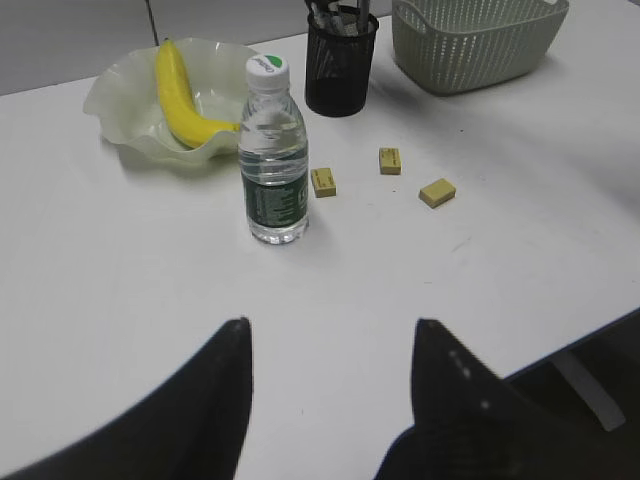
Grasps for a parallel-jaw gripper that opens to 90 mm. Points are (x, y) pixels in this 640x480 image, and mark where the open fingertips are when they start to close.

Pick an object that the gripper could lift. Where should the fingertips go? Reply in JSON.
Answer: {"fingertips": [[229, 108], [306, 105]]}

